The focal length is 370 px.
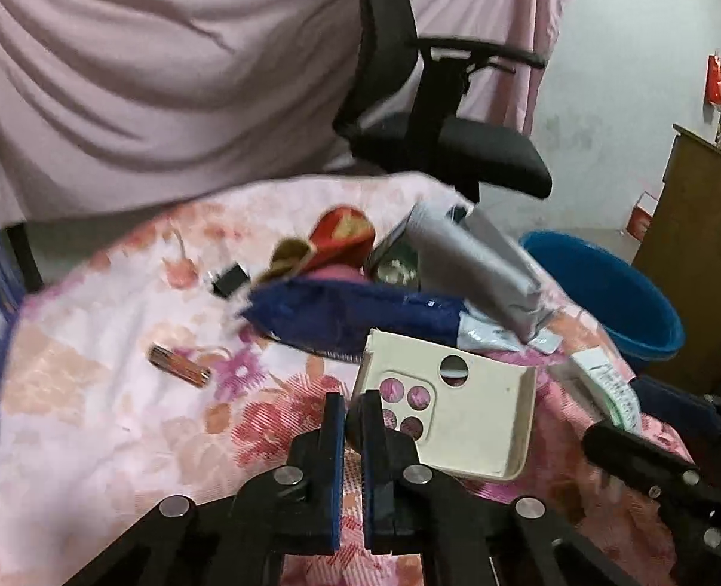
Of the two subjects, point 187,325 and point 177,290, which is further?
point 177,290

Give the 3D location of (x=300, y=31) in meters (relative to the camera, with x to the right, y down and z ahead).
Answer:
(-0.155, -0.711, 0.800)

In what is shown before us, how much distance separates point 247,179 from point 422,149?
60.3 centimetres

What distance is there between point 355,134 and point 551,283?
0.563 m

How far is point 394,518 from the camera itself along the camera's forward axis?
66 mm

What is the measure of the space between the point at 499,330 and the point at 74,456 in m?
0.226

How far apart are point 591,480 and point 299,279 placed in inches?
7.24

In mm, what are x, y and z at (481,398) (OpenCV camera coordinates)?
(49, 42, 139)

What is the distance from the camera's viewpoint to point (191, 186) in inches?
37.24

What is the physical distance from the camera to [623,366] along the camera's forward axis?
0.677 ft

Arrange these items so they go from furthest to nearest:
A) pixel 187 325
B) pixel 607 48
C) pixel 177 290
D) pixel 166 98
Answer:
pixel 607 48, pixel 166 98, pixel 177 290, pixel 187 325

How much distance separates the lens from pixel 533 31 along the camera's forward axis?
89.4 centimetres

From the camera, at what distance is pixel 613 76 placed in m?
1.191

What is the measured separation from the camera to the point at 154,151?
0.838 metres

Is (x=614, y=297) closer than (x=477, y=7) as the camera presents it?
Yes

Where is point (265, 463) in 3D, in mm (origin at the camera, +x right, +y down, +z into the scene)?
(-40, 73, 141)

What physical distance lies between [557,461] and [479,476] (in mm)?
60

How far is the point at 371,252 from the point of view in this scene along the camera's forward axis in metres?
0.246

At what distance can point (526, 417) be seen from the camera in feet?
0.444

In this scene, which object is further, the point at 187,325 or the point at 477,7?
the point at 477,7

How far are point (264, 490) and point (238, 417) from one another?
9.4 centimetres

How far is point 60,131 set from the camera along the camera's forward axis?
669mm

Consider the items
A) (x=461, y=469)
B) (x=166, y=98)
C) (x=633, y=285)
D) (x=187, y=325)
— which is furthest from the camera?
(x=166, y=98)
